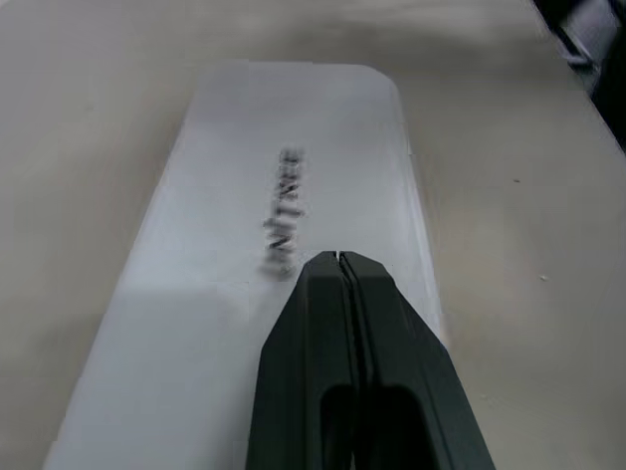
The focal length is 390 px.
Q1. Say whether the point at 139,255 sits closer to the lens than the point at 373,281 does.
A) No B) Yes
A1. A) No

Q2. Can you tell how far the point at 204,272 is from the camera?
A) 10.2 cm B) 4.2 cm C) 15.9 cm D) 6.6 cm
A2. A) 10.2 cm

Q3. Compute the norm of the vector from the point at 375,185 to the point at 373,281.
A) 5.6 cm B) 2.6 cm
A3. A) 5.6 cm

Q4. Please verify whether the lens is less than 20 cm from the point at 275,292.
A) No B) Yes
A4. B) Yes

